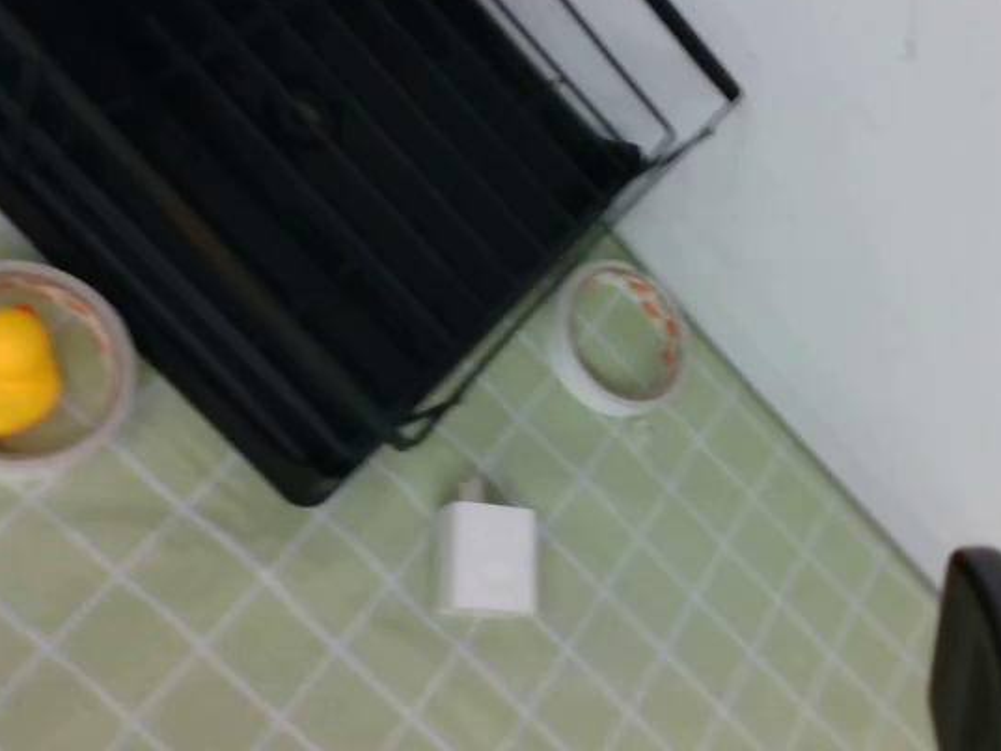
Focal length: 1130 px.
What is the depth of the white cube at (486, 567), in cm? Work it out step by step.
True size ≈ 5.2 cm
Endpoints: (486, 504), (486, 615)
Size in the image = 615 - 504 = 111 px
Distance = focal length × true size / size in the image = 1130 × 5.2 / 111 = 52.9 cm
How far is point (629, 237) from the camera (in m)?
0.704
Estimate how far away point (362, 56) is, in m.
0.595
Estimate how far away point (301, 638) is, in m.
0.510
